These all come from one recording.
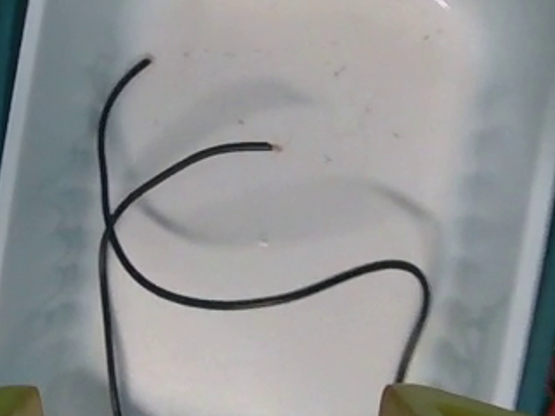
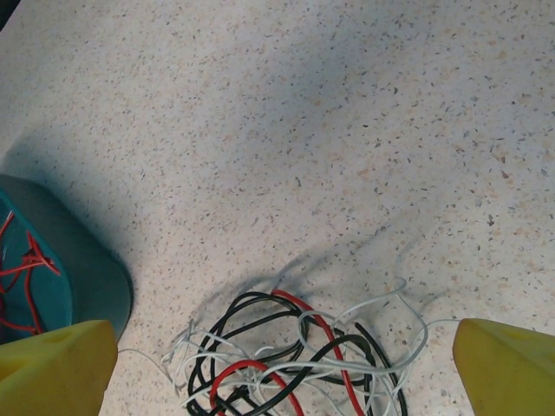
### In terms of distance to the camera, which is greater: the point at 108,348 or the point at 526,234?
The point at 526,234.

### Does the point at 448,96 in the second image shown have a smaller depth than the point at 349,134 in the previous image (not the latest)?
Yes.

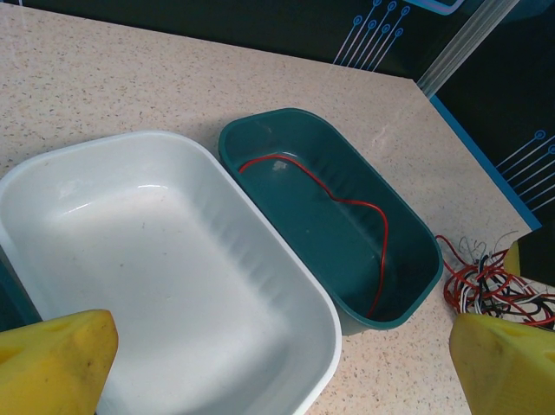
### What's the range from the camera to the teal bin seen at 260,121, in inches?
Approximately 14.5 inches.

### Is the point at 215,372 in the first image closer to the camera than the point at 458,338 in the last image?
No.

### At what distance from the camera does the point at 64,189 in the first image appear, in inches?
Approximately 9.8 inches.

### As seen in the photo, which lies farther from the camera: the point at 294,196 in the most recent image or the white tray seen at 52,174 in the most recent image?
The point at 294,196 in the most recent image.

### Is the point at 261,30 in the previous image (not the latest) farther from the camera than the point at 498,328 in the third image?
Yes.

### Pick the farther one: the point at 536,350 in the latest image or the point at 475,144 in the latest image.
The point at 475,144 in the latest image.

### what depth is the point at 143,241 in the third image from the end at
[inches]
Approximately 10.7 inches.

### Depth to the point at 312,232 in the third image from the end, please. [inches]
Approximately 10.4 inches.

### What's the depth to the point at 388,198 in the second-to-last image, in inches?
Approximately 8.3 inches.

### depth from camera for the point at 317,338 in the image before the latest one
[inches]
Approximately 8.7 inches.

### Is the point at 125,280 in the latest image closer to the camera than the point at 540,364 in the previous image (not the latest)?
No.

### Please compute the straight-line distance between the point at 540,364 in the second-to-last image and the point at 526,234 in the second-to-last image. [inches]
Approximately 5.5 inches.

